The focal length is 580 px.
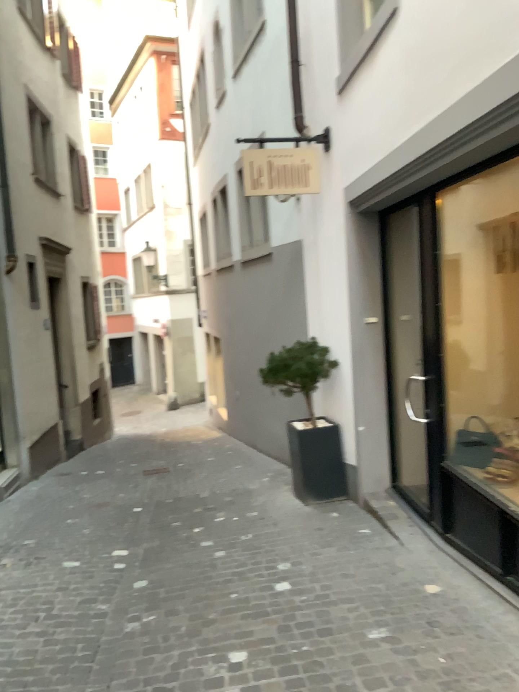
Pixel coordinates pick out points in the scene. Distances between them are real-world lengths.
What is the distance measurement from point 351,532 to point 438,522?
1.99ft

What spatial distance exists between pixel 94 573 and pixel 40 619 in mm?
647

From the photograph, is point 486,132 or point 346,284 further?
point 346,284

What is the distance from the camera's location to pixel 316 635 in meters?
2.70

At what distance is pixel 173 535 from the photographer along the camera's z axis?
14.6 ft

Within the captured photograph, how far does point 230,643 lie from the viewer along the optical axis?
2.72 metres

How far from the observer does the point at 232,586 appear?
3.39 metres

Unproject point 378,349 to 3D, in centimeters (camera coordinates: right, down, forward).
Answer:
(100, 9, 483)

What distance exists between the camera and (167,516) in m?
4.98

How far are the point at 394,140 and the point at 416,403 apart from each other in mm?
2059

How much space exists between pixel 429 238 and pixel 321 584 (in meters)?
2.21

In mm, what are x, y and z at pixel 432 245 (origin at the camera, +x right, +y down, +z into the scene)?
(1103, -585, 3672)

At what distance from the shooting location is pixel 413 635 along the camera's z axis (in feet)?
8.62

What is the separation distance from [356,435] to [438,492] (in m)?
0.97

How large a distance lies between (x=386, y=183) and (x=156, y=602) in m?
3.13

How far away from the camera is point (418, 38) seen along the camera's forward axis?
133 inches

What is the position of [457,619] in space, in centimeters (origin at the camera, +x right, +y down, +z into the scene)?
(94, 132, 274)

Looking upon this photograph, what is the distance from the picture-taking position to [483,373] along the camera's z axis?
372cm

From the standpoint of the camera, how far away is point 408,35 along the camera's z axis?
11.7ft
